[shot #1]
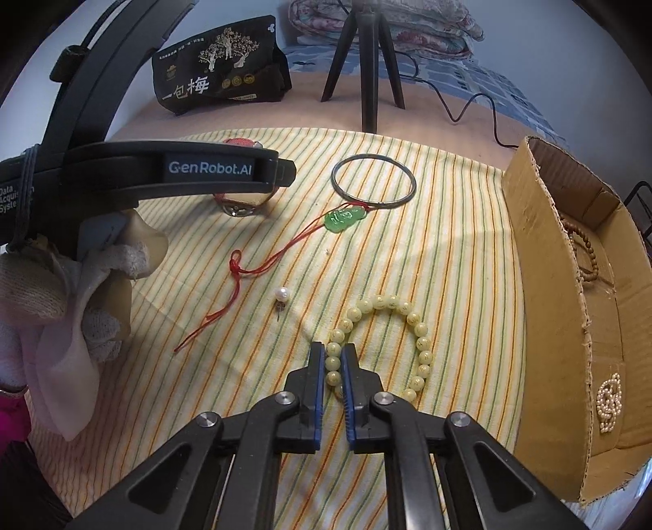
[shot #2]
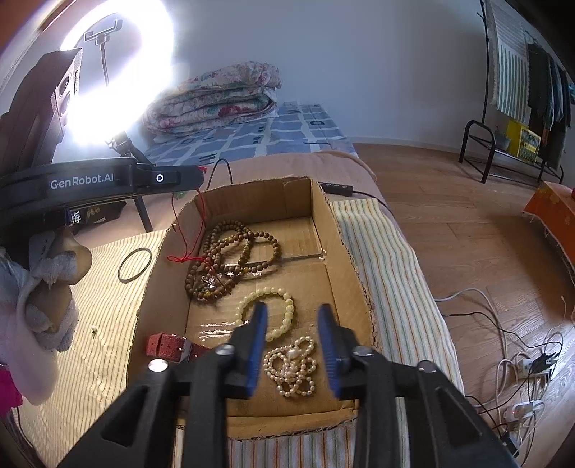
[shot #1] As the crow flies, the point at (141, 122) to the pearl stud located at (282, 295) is 52.8 centimeters.
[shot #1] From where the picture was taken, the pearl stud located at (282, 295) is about 13.7 centimeters away.
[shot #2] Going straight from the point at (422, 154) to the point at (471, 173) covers 40.6 centimeters.
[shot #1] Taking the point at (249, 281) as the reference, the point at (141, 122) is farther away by 17.8 centimeters.
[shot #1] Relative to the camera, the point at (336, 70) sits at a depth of 24.2 centimeters.
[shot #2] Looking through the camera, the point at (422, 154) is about 130.8 centimeters away.
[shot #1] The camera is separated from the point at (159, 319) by 13.6 centimeters.
